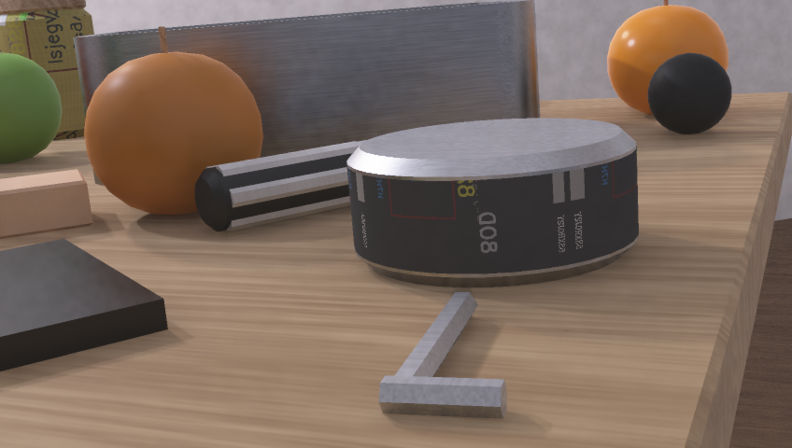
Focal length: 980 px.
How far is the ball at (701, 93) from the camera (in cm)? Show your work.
Real size: about 3.9 cm
Opposite edges: (648, 93), (731, 93)
Size in the image = 731 - 648 = 83 px
Depth = focal length * real size / size in the image = 980 * 3.9 / 83 = 46.0 cm
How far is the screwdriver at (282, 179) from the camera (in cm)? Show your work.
Real size: about 2.3 cm
Opposite edges: (278, 155), (289, 218)
Size in the image = sqrt((289 - 278)^2 + (218 - 155)^2) = 64 px
Depth = focal length * real size / size in the image = 980 * 2.3 / 64 = 35.2 cm
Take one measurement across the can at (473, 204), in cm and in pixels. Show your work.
Real size: about 8.1 cm
Opposite edges: (351, 211), (637, 195)
Size in the image = sqrt((637 - 351)^2 + (211 - 195)^2) = 286 px
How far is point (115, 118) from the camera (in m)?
0.359
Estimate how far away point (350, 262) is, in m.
0.298
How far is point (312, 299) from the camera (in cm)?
26.4
